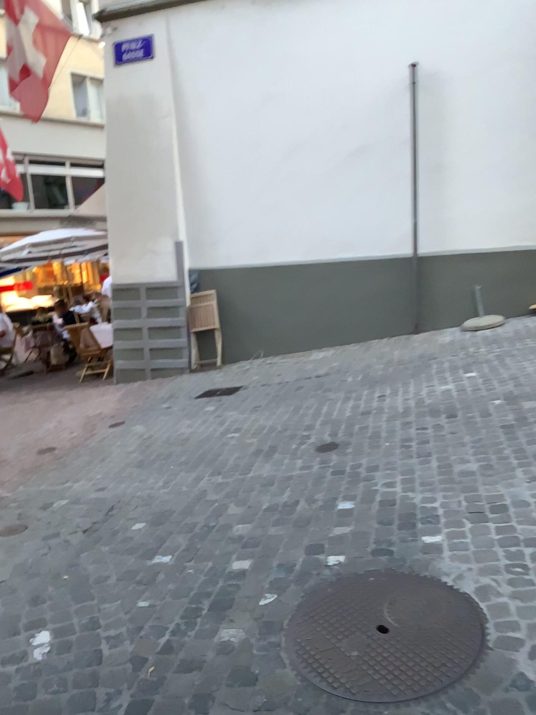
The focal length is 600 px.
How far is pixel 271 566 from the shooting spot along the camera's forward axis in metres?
2.64

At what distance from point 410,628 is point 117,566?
4.69 feet

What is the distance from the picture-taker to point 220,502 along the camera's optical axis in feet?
11.3

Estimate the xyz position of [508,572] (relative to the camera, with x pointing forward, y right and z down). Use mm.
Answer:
(2299, 930, 859)

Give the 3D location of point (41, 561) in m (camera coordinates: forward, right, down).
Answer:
(3.01, -1.14, 1.07)

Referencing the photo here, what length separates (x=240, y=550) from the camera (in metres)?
2.84

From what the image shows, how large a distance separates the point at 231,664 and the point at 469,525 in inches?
48.9

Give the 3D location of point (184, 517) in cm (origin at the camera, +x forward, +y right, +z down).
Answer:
(332, -46, 93)

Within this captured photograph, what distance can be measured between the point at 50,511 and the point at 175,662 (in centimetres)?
194

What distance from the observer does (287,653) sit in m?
2.06

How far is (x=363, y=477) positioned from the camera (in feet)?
11.2

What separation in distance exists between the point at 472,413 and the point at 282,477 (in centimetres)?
139

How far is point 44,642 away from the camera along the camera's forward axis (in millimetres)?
2293

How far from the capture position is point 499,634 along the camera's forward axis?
200 centimetres

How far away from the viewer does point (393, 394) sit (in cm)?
482

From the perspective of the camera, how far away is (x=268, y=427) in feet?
15.3

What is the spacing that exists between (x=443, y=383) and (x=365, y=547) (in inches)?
96.1
